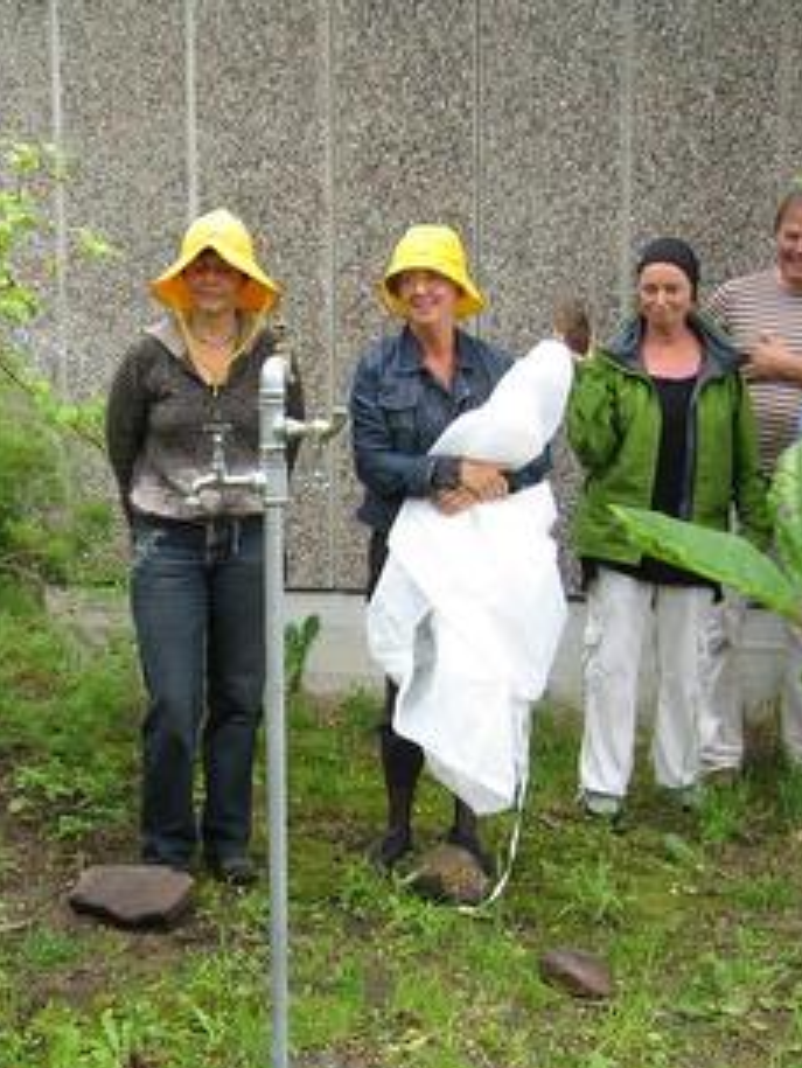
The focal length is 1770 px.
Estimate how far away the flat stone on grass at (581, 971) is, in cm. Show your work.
Edges: (538, 963), (614, 984)
Real size ≈ 19.1 cm
Size in pixels = √((614 - 538)² + (984 - 963)²) = 79 px
Distance from the camera = focal length · real size / size in pixels = 1770 · 19.1 / 79 = 427.9 cm
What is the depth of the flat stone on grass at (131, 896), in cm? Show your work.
Edges: (67, 896), (193, 896)
Real size ≈ 32.7 cm
Size in pixels = 193 - 67 = 126 px
Distance from the camera = focal length · real size / size in pixels = 1770 · 32.7 / 126 = 459.4 cm
